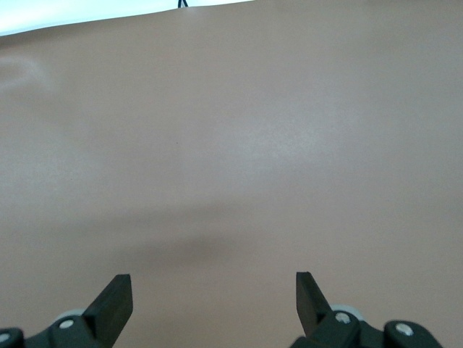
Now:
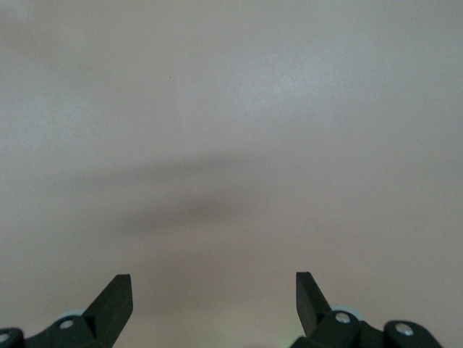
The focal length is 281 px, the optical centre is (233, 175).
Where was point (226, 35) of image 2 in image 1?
[229, 108]
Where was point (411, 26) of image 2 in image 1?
[393, 104]
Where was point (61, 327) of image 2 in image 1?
on the gripper
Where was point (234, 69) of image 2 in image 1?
[235, 137]
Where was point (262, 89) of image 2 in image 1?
[261, 155]
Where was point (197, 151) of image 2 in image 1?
[199, 212]
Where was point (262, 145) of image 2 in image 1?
[261, 207]
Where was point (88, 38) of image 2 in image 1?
[104, 107]
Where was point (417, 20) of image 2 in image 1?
[397, 100]
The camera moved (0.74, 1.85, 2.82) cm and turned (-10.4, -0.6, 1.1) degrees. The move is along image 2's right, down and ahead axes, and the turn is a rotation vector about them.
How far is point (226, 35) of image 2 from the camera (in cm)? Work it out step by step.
Same point in image 1: (229, 108)
Lens distortion: small
Without the rotation = (229, 108) rotated by (10.4, 0.6, -1.1) degrees = (230, 51)
Parallax in y = 51 − 35 = 16 px
Pixels from centre = 51 − 175 = -124 px
Depth = (focal length × move down − pixels from centre × move ahead) / parallax = (281 × 1.85 − (-124) × 2.82) / 16 = (519.85 − (-349.68)) / 16 = 869.53 / 16 = 54.3 cm
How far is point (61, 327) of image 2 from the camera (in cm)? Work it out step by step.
Same point in image 1: it moves with the camera, so can't triangulate
Depth by eye ≈ 10.2 cm
